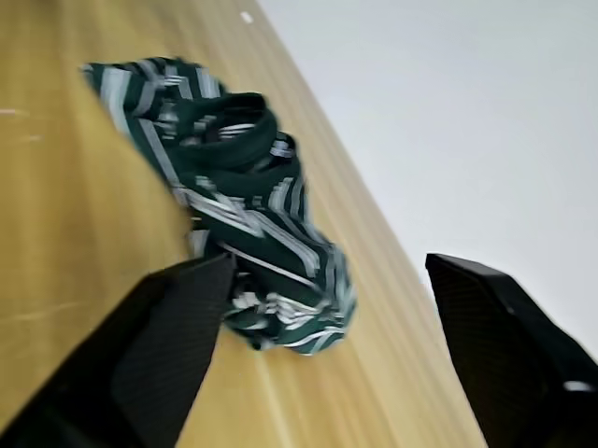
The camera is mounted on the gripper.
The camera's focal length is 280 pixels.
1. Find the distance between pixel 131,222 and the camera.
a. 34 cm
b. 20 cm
b. 20 cm
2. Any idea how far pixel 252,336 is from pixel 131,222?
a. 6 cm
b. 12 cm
b. 12 cm
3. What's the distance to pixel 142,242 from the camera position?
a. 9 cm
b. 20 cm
b. 20 cm
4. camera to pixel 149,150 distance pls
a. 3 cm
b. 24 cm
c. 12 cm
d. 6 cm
b. 24 cm
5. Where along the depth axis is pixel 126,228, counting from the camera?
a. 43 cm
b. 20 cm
b. 20 cm
